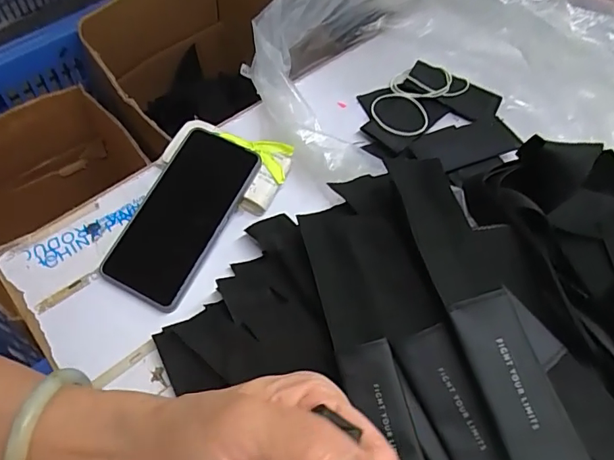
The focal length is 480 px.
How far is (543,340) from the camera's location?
12.78 inches

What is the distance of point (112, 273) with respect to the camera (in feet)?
1.314

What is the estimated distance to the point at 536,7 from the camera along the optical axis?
41.4 centimetres

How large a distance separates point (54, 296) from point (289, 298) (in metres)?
0.207

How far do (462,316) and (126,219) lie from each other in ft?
1.000

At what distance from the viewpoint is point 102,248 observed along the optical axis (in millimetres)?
421

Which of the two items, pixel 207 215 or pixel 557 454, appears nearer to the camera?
pixel 557 454

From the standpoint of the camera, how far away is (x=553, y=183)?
1.266ft

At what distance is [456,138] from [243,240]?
245 mm

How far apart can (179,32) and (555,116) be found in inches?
33.73

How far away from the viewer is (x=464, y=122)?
0.528 meters

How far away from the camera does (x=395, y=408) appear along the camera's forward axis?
0.312m

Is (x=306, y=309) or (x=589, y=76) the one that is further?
(x=589, y=76)

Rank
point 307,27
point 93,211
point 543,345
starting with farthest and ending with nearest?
point 307,27 → point 93,211 → point 543,345

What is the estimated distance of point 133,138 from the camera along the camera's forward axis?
85.2 cm

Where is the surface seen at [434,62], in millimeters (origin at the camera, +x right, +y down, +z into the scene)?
(145, -192, 559)

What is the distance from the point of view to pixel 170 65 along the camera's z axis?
45.50 inches

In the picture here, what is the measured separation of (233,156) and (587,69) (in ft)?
1.063

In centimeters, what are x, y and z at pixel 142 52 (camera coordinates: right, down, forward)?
(-39.5, -42.6, 111.6)

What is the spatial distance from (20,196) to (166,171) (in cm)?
74.9

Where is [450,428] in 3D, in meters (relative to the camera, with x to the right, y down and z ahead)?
(0.089, 0.125, 0.307)

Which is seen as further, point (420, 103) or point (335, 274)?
point (420, 103)

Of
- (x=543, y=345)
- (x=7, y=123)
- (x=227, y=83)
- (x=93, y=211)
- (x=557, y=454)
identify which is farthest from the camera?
(x=227, y=83)
